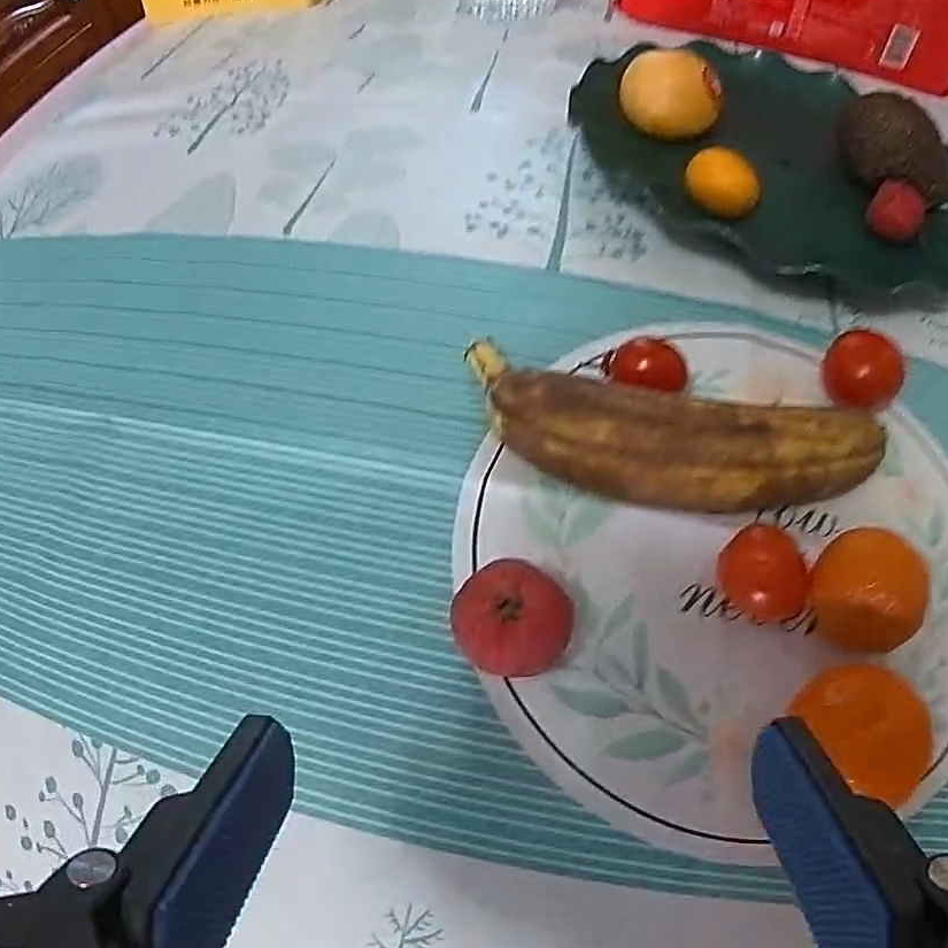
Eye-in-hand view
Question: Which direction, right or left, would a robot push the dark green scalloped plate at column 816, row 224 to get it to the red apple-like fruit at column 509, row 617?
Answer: left

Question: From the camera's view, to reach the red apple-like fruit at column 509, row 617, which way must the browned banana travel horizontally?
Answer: left

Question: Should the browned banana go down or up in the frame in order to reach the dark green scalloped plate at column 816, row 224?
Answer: up

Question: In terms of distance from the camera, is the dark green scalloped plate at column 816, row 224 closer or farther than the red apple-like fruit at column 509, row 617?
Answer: farther

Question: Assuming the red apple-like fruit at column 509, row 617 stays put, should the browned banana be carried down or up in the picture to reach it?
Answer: down

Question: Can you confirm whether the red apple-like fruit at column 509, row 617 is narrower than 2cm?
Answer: No.

